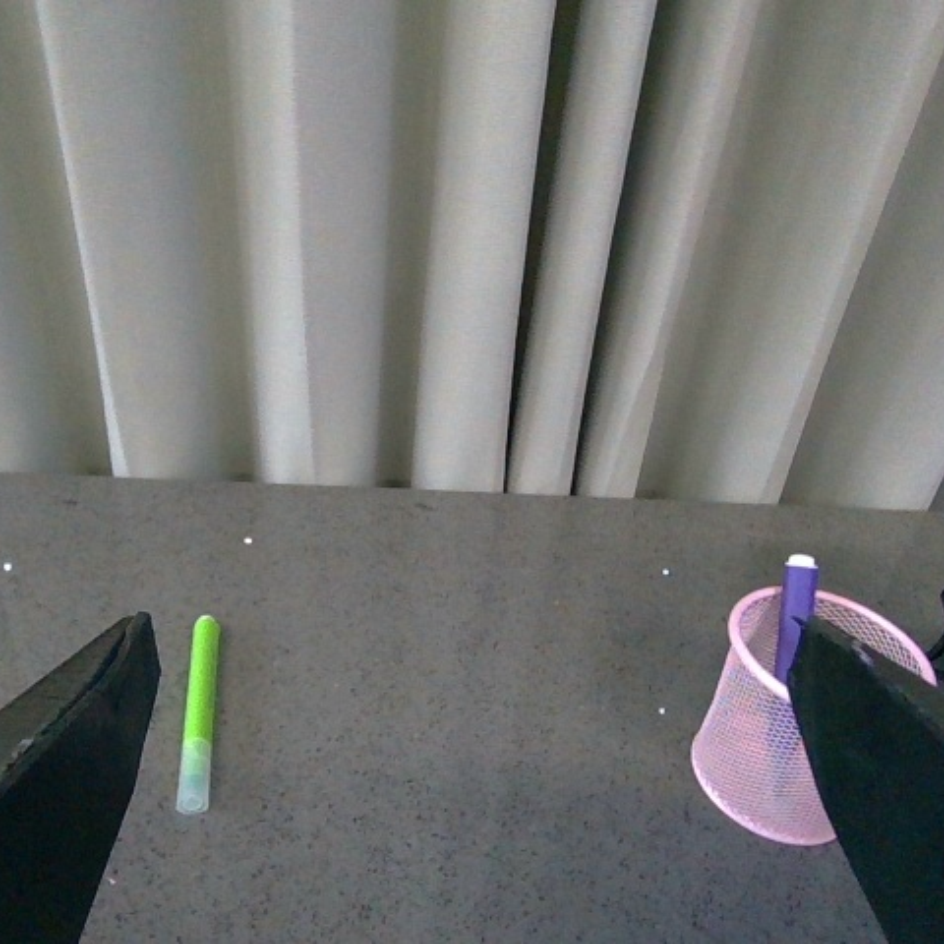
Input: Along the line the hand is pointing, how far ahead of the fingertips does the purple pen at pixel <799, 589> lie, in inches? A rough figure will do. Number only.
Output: 9
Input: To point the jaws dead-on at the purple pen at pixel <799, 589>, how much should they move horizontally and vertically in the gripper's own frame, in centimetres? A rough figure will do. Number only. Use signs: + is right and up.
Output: 19, -17
